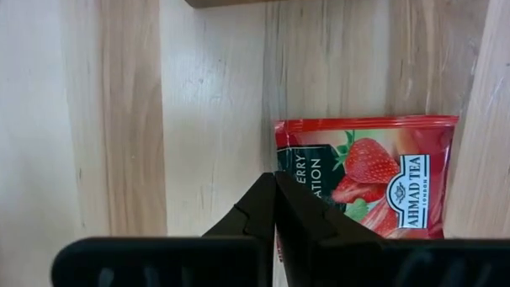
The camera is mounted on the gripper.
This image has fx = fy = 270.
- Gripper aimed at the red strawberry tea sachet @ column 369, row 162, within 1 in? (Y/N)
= N
